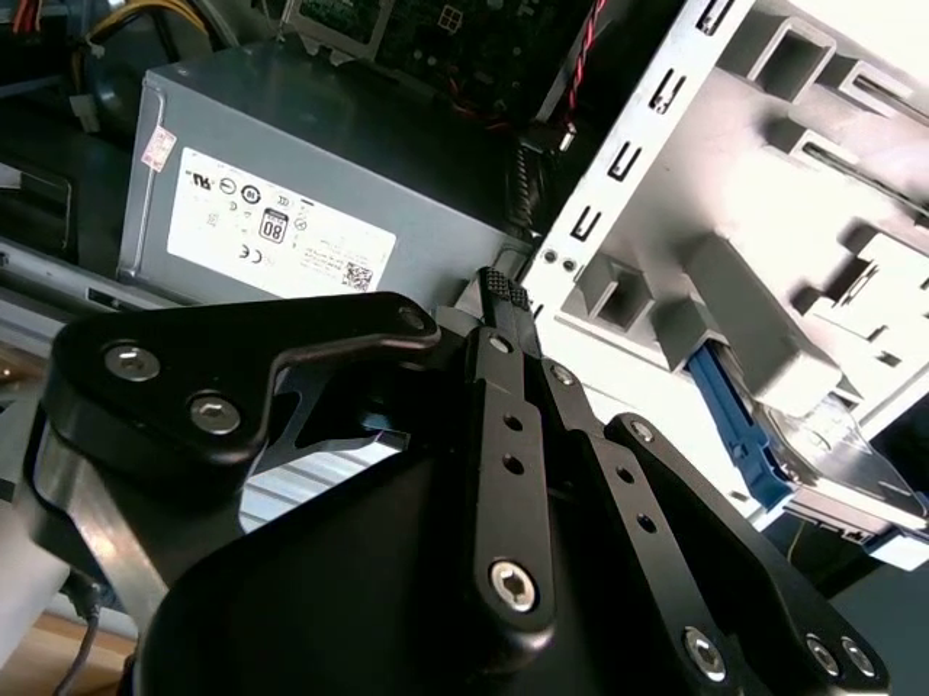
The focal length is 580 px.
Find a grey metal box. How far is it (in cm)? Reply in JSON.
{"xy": [363, 158], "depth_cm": 20.1}
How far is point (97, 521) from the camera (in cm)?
6.9
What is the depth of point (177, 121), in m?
0.188
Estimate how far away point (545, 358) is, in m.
0.130
